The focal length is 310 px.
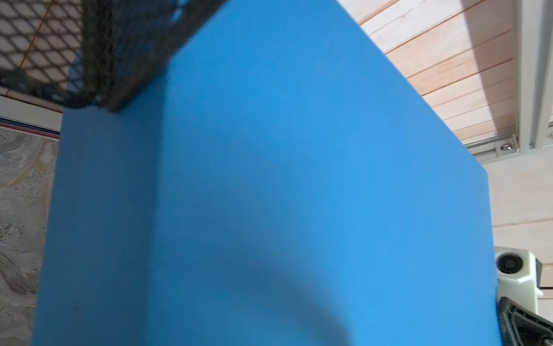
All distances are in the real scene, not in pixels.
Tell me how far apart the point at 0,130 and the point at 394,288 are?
1.081 ft

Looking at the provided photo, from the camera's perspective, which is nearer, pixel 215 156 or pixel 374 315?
pixel 215 156

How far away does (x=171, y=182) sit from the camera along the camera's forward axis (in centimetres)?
5.8

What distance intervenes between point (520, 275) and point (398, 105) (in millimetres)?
319

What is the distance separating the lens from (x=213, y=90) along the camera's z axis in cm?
6.8

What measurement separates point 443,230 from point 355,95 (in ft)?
0.31

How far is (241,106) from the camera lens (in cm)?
7.3

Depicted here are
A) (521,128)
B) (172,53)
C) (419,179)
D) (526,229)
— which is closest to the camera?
(172,53)

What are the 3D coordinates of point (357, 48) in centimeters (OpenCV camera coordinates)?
(2.8, -4.2, 12.4)

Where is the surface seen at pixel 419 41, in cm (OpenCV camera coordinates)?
(13.0, -11.4, 33.0)

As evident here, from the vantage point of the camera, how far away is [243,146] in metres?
0.07

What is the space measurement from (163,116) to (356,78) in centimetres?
8.1

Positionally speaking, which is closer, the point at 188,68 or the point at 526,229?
the point at 188,68

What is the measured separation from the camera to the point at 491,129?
55.9 centimetres

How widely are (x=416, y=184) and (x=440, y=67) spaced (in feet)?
0.90

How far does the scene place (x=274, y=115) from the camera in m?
0.08

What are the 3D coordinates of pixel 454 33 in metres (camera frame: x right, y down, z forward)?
(0.160, -0.118, 0.332)

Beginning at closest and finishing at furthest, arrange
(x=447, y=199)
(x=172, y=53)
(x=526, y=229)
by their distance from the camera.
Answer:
(x=172, y=53) < (x=447, y=199) < (x=526, y=229)

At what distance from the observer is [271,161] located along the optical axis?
0.08 m

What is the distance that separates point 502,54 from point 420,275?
328mm

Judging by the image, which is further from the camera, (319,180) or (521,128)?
(521,128)

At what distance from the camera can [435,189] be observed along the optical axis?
0.557 feet

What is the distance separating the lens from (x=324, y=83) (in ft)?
0.33
